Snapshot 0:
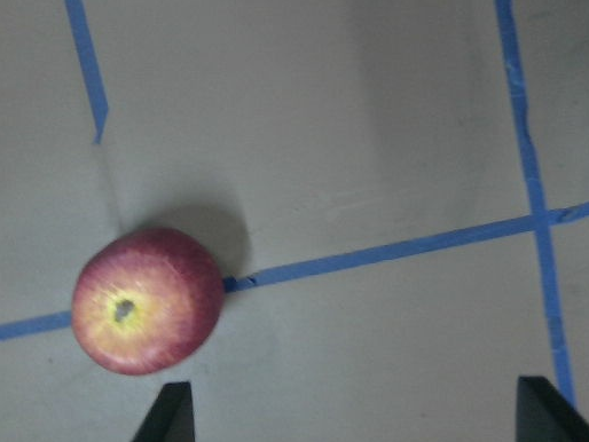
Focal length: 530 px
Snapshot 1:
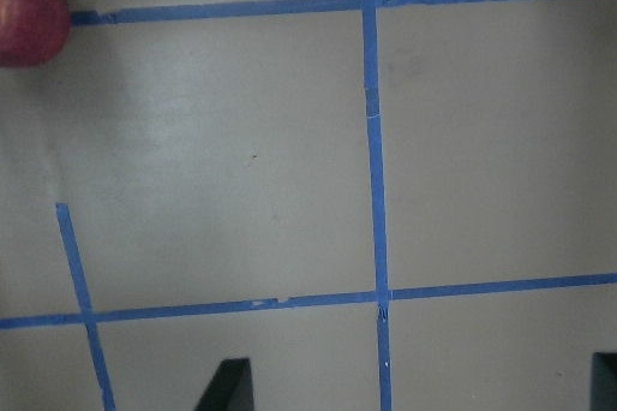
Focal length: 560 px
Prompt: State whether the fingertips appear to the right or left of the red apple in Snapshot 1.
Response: right

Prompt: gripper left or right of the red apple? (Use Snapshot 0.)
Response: right

